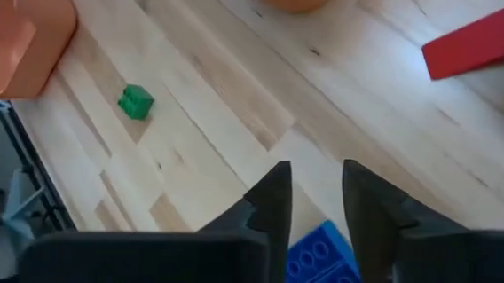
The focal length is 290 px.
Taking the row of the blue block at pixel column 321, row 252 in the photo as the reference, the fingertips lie above it.
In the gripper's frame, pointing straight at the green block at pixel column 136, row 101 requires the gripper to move down.
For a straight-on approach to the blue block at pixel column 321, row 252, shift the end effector 1.9cm right and 12.5cm down.
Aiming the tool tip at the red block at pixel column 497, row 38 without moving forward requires 12.9cm right and 4.4cm up.
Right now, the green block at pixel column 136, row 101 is 30.6cm from the gripper tips.
